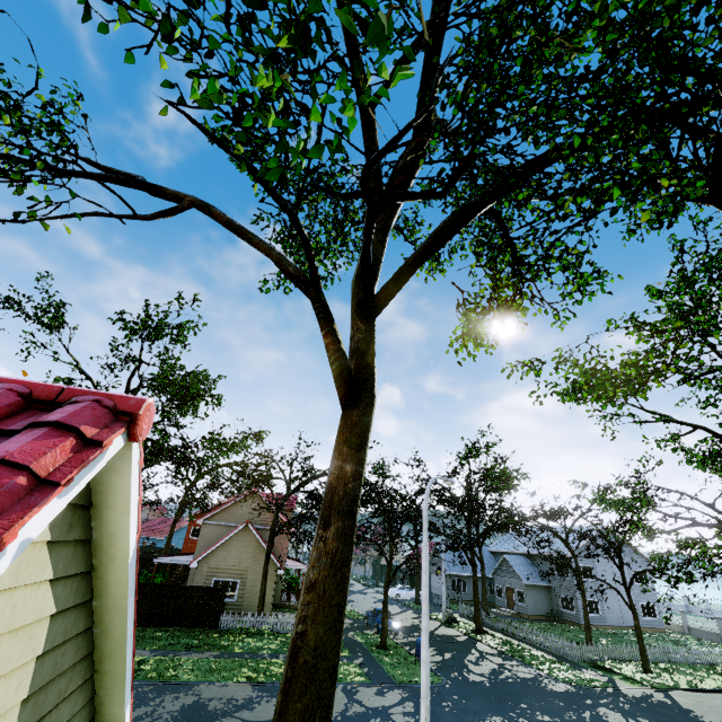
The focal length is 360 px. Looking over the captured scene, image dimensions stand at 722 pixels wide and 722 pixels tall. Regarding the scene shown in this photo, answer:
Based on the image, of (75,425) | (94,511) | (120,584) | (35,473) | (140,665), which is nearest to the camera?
(35,473)

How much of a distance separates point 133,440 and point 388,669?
23.1m

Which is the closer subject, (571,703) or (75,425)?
(75,425)

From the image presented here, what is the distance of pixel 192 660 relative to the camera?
703 inches

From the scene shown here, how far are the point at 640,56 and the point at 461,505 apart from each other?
3532 cm

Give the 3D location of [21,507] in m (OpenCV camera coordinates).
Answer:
(-1.64, 0.71, 1.75)

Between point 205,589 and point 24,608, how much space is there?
1046 inches

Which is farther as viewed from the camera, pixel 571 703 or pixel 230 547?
pixel 230 547

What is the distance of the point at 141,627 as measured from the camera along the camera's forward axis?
22.2 meters

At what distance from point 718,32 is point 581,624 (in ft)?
148

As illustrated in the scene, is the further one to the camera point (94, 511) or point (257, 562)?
point (257, 562)

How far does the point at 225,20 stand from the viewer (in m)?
4.78

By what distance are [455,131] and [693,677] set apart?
3504cm

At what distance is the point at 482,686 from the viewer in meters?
18.3

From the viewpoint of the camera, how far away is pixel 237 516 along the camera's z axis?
3388cm

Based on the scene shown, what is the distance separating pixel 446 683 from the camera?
60.1ft

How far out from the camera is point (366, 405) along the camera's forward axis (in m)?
9.27

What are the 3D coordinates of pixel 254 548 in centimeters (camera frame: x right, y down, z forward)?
(-851, 1500, 2883)

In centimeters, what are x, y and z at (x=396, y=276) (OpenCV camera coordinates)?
(101, -240, 1029)

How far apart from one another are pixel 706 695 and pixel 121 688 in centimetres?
3100

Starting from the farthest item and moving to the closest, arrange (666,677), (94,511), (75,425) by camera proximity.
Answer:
(666,677)
(94,511)
(75,425)

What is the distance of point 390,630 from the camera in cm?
2609

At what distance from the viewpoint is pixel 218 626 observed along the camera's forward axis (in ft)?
75.8
